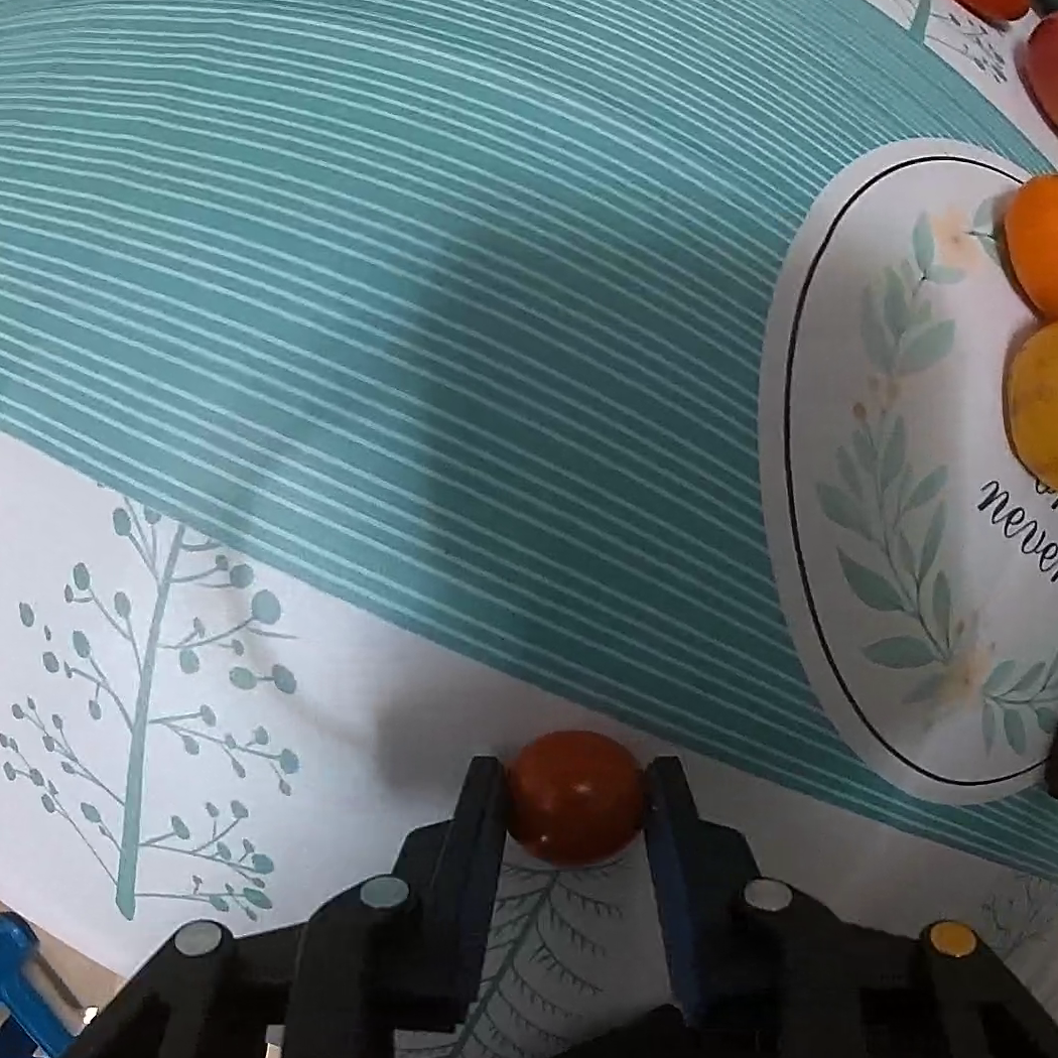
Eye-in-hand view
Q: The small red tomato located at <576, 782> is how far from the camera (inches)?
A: Somewhere near 4.0 inches.
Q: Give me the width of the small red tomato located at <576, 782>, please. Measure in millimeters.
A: I'd estimate 23 millimeters.
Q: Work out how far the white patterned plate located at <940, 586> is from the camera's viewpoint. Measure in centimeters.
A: That's 12.1 centimeters.
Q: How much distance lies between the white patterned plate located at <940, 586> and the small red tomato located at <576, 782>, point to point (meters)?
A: About 0.091 meters apart.
